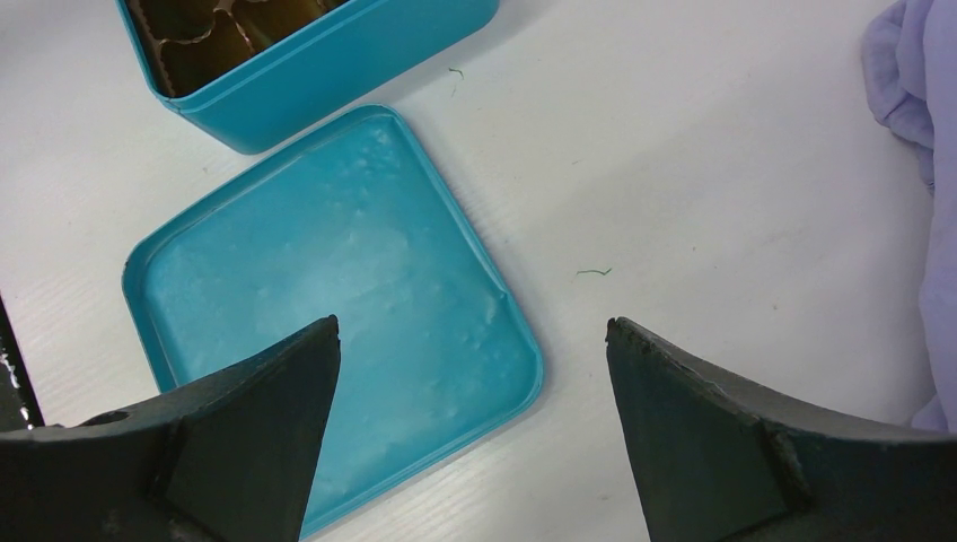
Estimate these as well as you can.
**Question:** How far should the end effector advance along its axis to be level with the purple cloth located at [912, 34] (centimetres)?
**Answer:** 13.2 centimeters

**Question:** Relative to where the hand is now, is the purple cloth located at [912, 34] left or right?
**Answer:** right

